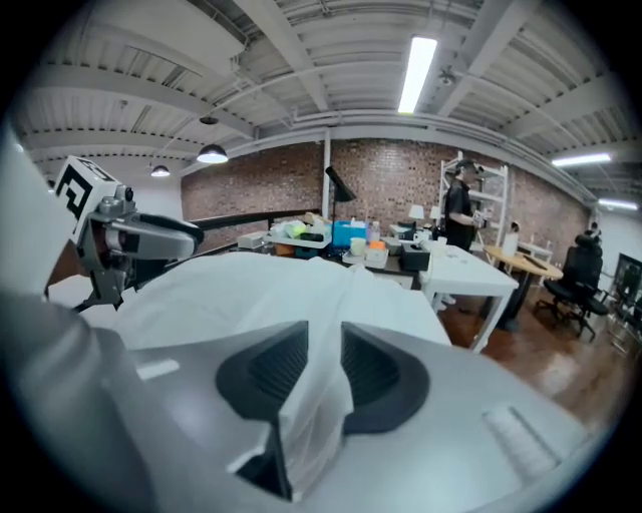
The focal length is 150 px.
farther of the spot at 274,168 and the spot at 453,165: The spot at 274,168.
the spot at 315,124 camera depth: 2.45 meters.
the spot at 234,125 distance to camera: 2.27 meters.
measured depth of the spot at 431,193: 2.29 meters.
